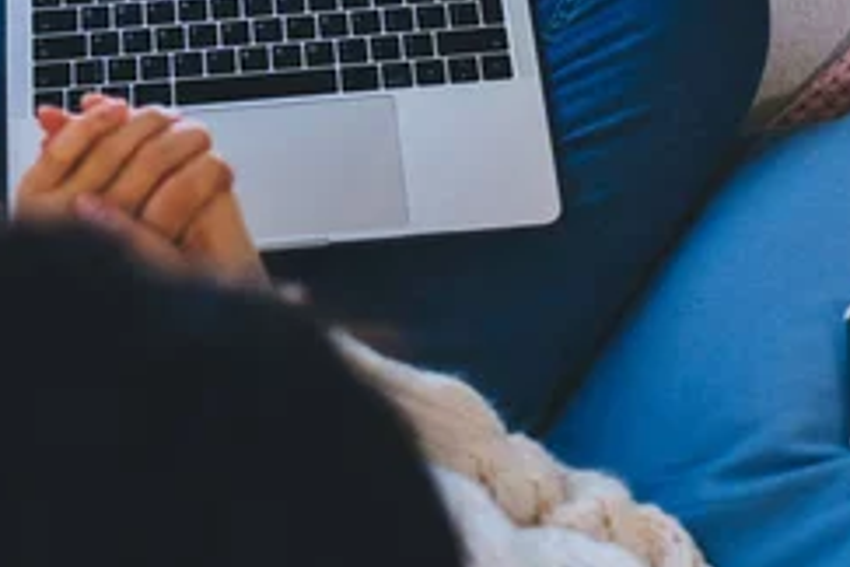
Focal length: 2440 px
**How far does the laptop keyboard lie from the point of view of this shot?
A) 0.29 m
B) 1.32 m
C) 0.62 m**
B

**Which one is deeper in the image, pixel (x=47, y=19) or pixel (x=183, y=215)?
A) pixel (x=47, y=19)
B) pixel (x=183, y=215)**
A

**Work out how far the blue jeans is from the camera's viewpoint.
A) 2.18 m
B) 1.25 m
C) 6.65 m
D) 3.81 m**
B

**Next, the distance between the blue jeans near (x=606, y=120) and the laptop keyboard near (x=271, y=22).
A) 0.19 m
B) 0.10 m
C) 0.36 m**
A

